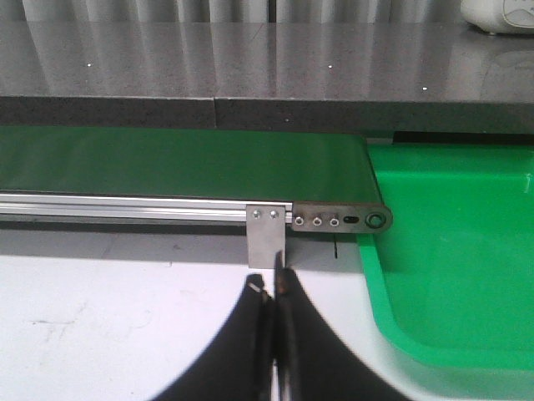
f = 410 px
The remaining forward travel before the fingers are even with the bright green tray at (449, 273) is 22 centimetres.
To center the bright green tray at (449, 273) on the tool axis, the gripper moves 16 centimetres to the right and 12 centimetres down.
